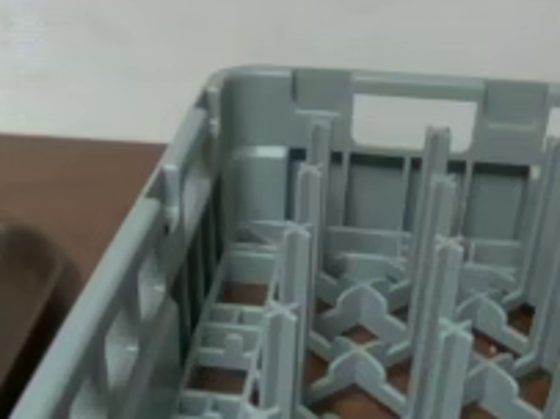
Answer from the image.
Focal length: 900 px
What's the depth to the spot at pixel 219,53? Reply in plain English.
The estimated depth of the spot at pixel 219,53 from the camera is 59 centimeters.

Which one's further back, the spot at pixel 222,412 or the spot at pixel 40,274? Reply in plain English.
Of the two, the spot at pixel 222,412 and the spot at pixel 40,274, the farther is the spot at pixel 40,274.

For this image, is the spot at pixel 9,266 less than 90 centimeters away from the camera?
yes

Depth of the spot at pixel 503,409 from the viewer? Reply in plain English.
The distance from the camera to the spot at pixel 503,409 is 37 centimeters.

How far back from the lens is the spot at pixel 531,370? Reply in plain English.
The range from the camera to the spot at pixel 531,370 is 40 centimeters.

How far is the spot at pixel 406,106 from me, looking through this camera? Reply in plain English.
The spot at pixel 406,106 has a depth from the camera of 51 centimeters.

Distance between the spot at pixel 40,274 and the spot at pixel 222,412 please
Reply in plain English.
Taking depth into account, the spot at pixel 40,274 and the spot at pixel 222,412 are 15 centimeters apart.

